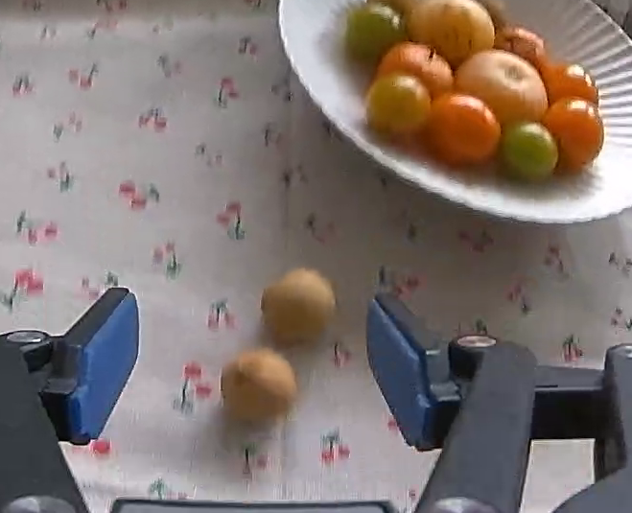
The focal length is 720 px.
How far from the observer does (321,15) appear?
13.53 inches

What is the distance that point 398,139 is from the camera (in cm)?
30.3

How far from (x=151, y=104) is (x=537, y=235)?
196 mm

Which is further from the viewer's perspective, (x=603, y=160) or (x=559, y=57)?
(x=559, y=57)

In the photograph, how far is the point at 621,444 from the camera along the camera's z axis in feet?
0.25

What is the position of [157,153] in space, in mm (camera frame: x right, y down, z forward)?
(-71, -45, 313)

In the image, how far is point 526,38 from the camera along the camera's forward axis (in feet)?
1.16

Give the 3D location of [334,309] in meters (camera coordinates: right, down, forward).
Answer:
(0.007, 0.020, 0.272)

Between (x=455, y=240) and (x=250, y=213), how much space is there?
0.09m

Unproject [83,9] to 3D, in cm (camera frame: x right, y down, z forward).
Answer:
(-12.6, -13.3, 35.9)

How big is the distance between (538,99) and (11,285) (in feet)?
0.81

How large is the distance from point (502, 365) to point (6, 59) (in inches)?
12.09

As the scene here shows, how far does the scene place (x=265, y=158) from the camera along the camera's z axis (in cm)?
32.6

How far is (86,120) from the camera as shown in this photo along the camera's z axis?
31.6 cm

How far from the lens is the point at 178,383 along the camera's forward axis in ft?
0.84

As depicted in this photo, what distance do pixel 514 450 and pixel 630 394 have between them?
0.76 inches

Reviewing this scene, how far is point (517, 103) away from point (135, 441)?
22.1 centimetres

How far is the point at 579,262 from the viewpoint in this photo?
33.0 centimetres

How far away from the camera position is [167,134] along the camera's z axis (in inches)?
12.67

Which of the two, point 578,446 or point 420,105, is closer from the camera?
point 578,446

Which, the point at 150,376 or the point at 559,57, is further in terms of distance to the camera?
the point at 559,57

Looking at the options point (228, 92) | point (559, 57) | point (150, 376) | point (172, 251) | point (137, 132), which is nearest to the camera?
point (150, 376)

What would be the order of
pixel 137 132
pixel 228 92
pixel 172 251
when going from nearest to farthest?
pixel 172 251, pixel 137 132, pixel 228 92
